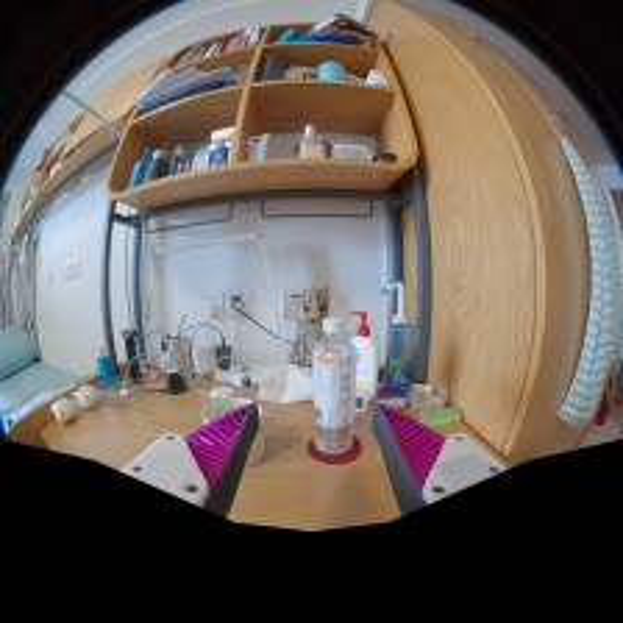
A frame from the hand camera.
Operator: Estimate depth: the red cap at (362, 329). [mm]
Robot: The camera sees the red cap at (362, 329) at a depth of 505 millimeters.
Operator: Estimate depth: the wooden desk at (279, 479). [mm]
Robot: The camera sees the wooden desk at (279, 479) at a depth of 265 millimeters.
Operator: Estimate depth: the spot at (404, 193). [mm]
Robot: The camera sees the spot at (404, 193) at a depth of 545 millimeters.
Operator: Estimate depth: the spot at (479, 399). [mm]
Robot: The camera sees the spot at (479, 399) at a depth of 326 millimeters.
